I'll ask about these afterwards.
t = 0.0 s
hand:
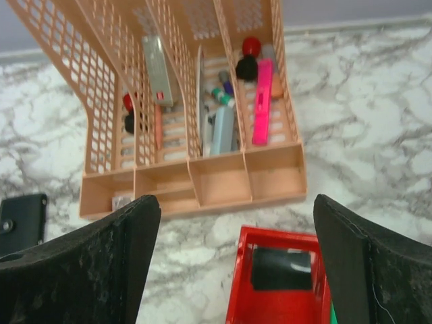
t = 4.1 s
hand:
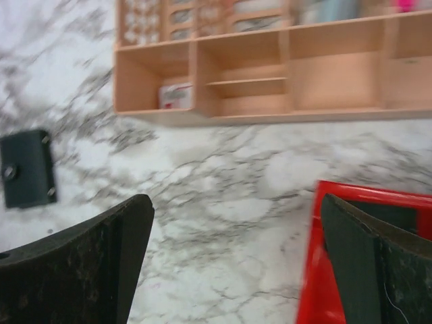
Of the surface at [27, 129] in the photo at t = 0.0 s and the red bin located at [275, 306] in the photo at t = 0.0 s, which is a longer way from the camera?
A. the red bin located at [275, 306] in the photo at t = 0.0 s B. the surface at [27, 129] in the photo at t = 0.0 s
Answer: B. the surface at [27, 129] in the photo at t = 0.0 s
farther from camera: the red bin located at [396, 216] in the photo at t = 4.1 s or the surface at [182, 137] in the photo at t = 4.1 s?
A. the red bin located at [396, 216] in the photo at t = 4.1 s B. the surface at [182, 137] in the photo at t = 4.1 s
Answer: B. the surface at [182, 137] in the photo at t = 4.1 s
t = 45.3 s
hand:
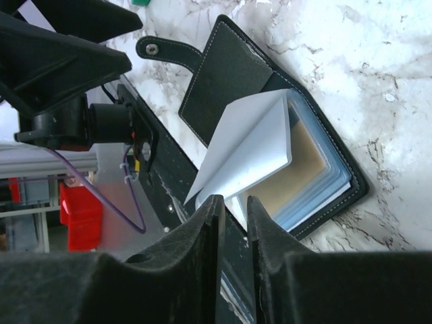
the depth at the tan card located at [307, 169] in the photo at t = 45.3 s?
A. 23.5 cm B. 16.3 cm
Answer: B. 16.3 cm
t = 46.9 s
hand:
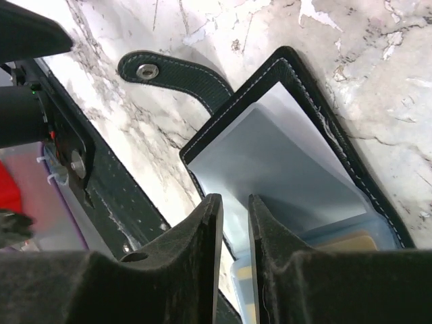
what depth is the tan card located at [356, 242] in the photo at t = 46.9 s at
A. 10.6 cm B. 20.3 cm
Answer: A. 10.6 cm
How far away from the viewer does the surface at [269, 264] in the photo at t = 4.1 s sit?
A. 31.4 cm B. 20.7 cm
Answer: A. 31.4 cm
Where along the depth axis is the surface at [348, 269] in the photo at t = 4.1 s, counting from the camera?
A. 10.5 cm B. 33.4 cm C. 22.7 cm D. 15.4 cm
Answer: A. 10.5 cm
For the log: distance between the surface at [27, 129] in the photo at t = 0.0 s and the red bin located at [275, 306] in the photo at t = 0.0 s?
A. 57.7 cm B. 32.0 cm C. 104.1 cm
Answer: A. 57.7 cm
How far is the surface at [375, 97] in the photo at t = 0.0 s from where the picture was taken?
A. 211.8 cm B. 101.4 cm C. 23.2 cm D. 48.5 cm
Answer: D. 48.5 cm
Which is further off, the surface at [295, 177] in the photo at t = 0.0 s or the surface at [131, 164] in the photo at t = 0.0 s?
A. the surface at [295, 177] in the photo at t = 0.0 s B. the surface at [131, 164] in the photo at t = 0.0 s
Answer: B. the surface at [131, 164] in the photo at t = 0.0 s
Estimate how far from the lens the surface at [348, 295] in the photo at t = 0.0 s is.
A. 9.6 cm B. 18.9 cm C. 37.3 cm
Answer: A. 9.6 cm
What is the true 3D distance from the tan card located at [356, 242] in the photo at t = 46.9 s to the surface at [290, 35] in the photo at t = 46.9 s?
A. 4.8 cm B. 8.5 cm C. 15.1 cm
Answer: B. 8.5 cm
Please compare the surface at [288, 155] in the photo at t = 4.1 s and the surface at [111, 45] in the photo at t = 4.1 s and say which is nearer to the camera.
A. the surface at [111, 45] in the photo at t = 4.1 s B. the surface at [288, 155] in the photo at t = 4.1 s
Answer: B. the surface at [288, 155] in the photo at t = 4.1 s
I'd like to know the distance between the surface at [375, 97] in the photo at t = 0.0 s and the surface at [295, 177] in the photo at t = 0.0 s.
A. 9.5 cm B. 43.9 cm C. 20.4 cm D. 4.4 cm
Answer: C. 20.4 cm
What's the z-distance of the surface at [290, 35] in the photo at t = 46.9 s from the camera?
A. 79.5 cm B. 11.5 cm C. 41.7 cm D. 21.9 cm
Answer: B. 11.5 cm
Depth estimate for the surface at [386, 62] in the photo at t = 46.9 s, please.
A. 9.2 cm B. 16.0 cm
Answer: A. 9.2 cm
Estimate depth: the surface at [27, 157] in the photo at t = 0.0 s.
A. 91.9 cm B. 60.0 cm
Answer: B. 60.0 cm
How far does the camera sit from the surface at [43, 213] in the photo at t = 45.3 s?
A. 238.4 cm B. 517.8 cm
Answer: A. 238.4 cm
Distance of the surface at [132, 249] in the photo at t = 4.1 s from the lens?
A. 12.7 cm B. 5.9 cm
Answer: A. 12.7 cm
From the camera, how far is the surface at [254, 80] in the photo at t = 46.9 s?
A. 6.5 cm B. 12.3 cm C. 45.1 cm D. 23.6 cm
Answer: B. 12.3 cm
